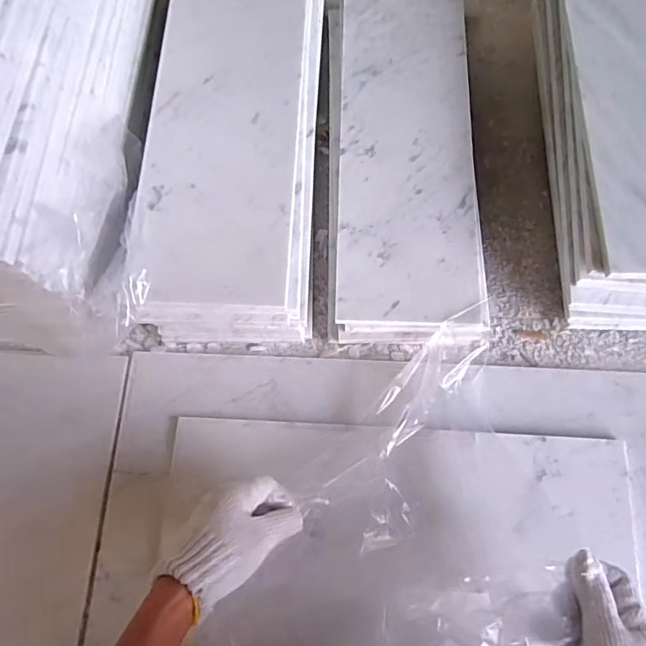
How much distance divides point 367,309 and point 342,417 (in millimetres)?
114

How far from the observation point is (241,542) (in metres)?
0.37

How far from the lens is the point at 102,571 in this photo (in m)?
0.48

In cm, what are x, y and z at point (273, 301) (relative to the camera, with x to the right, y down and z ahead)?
(-4.5, -1.9, 47.6)

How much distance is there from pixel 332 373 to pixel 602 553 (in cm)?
31.6

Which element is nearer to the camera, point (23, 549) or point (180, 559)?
point (180, 559)

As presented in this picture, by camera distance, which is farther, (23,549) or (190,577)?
(23,549)

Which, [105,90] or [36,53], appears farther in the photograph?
[105,90]

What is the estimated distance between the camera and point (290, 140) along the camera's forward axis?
20.92 inches

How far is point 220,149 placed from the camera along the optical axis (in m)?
0.53

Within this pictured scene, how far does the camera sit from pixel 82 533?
49.2cm

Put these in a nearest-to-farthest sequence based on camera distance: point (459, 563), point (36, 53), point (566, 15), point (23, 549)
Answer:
point (36, 53)
point (459, 563)
point (23, 549)
point (566, 15)

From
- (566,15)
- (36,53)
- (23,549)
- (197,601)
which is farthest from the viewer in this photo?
(566,15)

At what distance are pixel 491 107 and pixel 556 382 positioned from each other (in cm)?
37.3

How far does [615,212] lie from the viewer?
0.47m

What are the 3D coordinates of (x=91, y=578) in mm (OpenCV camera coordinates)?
(-222, 246, 481)

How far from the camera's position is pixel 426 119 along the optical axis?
23.92 inches

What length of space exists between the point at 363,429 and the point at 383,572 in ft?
0.44

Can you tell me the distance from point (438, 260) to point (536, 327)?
13.9 cm

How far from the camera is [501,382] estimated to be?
1.717ft

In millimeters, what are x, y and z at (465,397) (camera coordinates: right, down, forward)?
(147, 78, 509)

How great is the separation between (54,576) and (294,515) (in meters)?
0.25

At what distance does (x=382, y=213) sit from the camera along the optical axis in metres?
0.56
